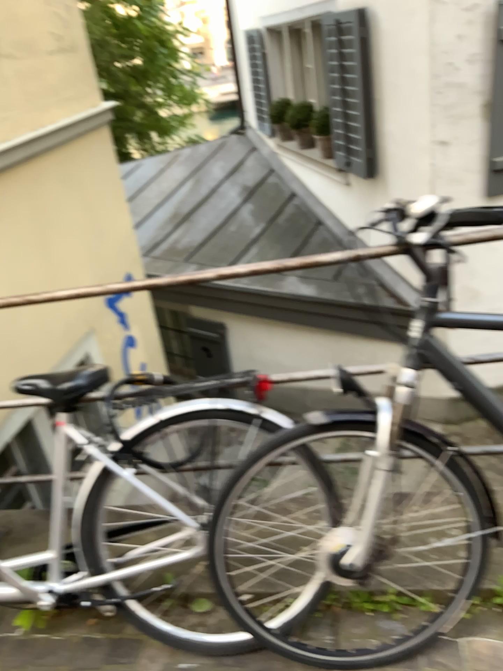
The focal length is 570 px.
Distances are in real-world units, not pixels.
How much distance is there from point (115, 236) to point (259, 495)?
2511 mm

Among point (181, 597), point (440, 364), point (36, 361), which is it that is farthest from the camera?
point (36, 361)

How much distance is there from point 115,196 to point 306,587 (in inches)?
121

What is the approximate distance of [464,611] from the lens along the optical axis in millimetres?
1535

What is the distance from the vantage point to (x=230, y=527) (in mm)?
1782

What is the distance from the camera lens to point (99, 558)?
154 cm

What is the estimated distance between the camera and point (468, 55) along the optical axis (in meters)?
3.52

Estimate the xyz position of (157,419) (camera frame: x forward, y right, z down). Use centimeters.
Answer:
(148, -25, 22)

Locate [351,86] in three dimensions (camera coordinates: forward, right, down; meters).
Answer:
(4.36, 0.76, -1.90)

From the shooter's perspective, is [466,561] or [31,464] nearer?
[466,561]

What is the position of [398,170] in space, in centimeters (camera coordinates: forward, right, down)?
(422, 109, -122)

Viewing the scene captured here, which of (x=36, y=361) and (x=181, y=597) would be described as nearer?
(x=181, y=597)

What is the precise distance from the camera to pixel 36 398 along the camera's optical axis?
1468 millimetres

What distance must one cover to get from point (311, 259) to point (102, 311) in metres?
2.62

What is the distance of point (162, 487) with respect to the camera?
1609mm

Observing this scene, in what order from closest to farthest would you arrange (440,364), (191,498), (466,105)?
(440,364)
(191,498)
(466,105)

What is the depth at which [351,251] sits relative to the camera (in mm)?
1296

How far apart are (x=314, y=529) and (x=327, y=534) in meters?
0.07

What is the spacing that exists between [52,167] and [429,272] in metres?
2.62

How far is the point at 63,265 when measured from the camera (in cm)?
326

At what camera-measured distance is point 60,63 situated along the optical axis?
3.25 m

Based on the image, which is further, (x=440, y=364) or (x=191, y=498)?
(x=191, y=498)

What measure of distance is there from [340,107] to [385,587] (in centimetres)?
390
